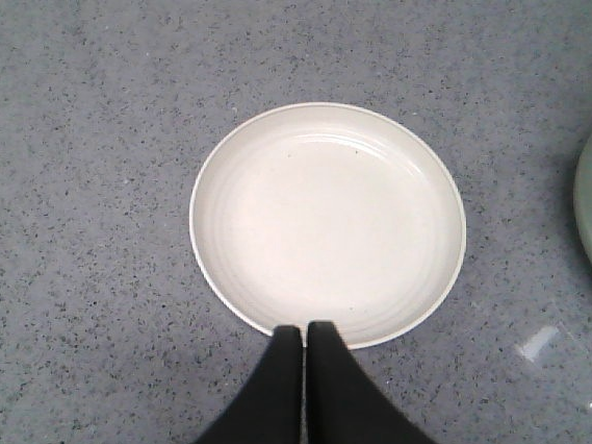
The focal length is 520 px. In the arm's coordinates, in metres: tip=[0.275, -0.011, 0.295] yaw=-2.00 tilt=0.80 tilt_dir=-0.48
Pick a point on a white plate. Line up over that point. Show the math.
White plate: pixel (327, 214)
Going straight down, the gripper lands at: (276, 423)
Error right in the image ≈ 0.035 m
Error up in the image ≈ 0.146 m
Image right, in the arm's axes = (cos(yaw), sin(yaw)) = (cos(-2.00), sin(-2.00)) = (-0.416, -0.909)
Image up, in the arm's axes = (-sin(yaw), cos(yaw)) = (0.909, -0.416)
Move = error right × image right + error up × image up = 0.035 × (-0.416, -0.909) + 0.146 × (0.909, -0.416) = (0.118, -0.093) m
Target = tip + move = (0.275, -0.011) + (0.118, -0.093) = (0.393, -0.104) m
Distance to move = √(0.118² + (-0.093)²) = 0.150 m
Lined up already (within 0.02 m)? 0.150 ≥ 0.02, so no
